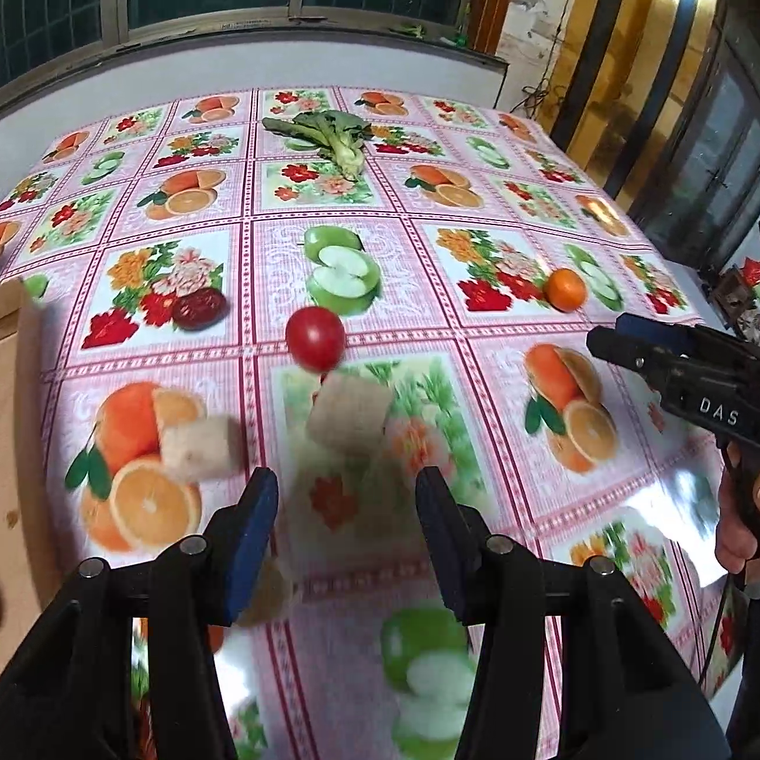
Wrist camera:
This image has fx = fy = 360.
1. Which horizontal direction in the image must a gripper holding the round red tomato at (x=315, y=338) go to deliver it to the dark red wrinkled fruit at (x=199, y=308), left or right?
left
2. If we want the round red tomato at (x=315, y=338) and the dark red wrinkled fruit at (x=199, y=308) less likely to touch, which way should the round red tomato at (x=315, y=338) be nudged sideways in the picture, left or right?
right
